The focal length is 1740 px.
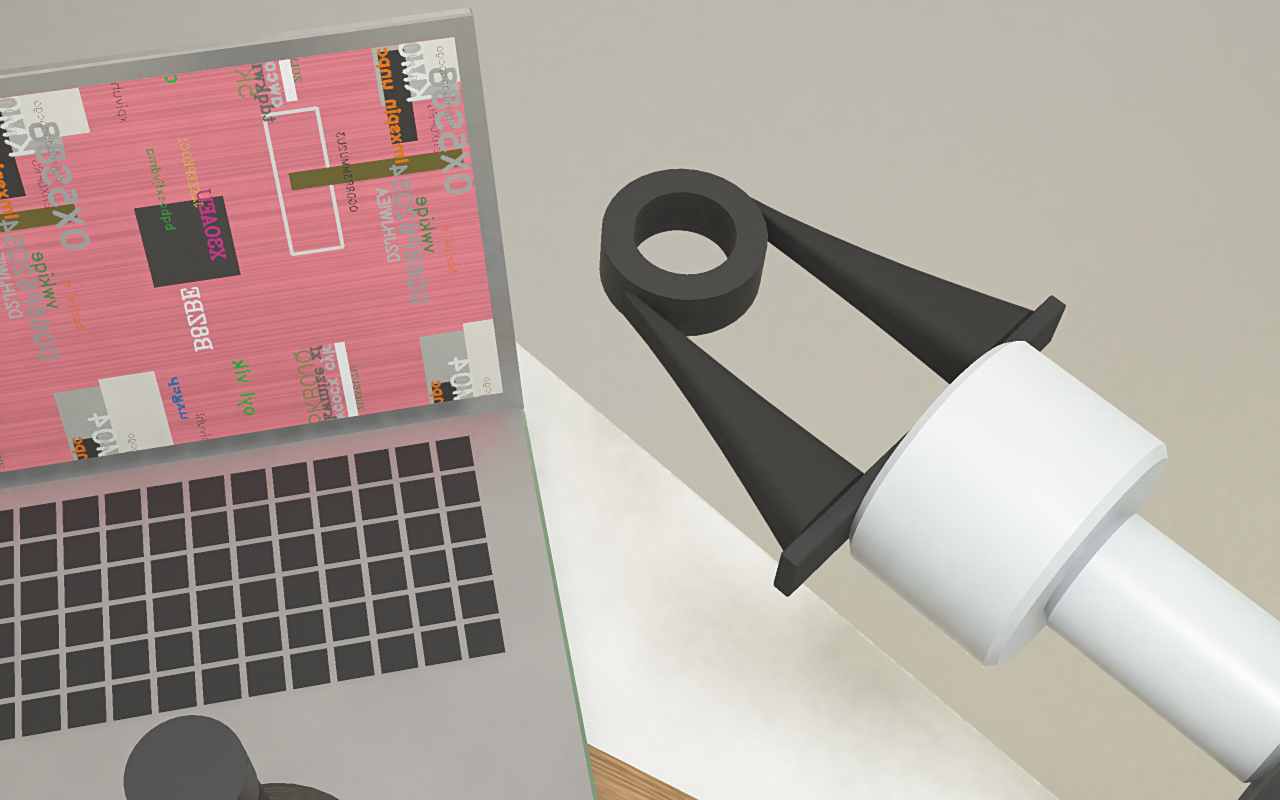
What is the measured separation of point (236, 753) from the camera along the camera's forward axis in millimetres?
430

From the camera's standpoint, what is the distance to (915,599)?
1.590 feet

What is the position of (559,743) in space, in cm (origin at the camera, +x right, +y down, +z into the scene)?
(-3.4, 14.5, 73.5)

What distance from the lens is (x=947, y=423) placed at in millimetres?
466

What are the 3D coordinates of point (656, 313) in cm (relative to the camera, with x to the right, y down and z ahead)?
(0.5, -2.6, 51.9)

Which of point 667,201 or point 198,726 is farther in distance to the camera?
point 667,201

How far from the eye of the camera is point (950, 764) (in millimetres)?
748

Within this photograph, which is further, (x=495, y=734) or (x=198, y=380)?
(x=198, y=380)

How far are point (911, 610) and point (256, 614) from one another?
3.183 feet

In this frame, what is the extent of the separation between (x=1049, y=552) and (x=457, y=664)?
362 millimetres

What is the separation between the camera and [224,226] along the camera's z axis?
746 millimetres

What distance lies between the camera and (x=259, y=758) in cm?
73.0

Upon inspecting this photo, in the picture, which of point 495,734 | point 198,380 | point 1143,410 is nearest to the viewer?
point 495,734

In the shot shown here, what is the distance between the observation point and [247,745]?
73.3 cm

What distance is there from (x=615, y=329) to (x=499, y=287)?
1.009m

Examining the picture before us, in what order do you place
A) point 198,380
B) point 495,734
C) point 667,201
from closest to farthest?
point 667,201, point 495,734, point 198,380

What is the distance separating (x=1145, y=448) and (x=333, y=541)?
0.421m

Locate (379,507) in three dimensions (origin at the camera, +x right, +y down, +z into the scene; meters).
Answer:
(-0.119, 0.049, 0.793)

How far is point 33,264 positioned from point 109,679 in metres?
0.181

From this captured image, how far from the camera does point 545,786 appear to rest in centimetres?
72.5

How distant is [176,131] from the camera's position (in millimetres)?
720

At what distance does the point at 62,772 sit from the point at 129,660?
0.177 ft

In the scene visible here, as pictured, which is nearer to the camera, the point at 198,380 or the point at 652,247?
the point at 198,380
